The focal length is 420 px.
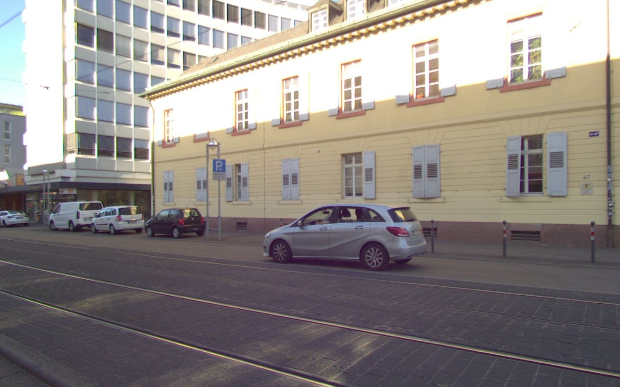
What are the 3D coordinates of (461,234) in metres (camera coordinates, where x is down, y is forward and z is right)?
(1.48, 15.78, 5.62)

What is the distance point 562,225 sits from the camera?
1393 cm

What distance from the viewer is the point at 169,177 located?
27.2 metres

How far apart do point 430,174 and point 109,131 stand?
32.9 m

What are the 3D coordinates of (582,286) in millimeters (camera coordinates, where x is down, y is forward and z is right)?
(1591, 7533, 4777)

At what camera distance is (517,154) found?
14.7 meters

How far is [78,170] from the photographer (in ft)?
120

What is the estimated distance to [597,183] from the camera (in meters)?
13.4

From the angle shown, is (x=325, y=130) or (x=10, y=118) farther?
(x=10, y=118)

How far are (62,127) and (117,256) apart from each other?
3125cm

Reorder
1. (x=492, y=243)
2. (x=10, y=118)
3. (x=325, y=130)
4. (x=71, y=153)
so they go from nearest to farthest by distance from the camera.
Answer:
(x=492, y=243) → (x=325, y=130) → (x=71, y=153) → (x=10, y=118)

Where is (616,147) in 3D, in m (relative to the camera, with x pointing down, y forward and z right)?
(-1.34, 13.16, 9.32)

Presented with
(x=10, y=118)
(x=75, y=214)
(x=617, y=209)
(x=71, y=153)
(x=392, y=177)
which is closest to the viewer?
(x=617, y=209)

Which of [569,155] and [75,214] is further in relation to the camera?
[75,214]

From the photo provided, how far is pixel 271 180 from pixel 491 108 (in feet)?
35.7

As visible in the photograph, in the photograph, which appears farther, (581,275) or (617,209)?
(617,209)

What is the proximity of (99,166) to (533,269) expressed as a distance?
3763 cm

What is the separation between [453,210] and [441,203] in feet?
1.68

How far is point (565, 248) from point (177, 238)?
15.8m

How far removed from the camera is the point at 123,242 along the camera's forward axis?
19.0 m

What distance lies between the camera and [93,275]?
8.69 meters

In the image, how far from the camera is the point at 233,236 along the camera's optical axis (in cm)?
2093

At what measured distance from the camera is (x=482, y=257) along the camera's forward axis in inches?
467
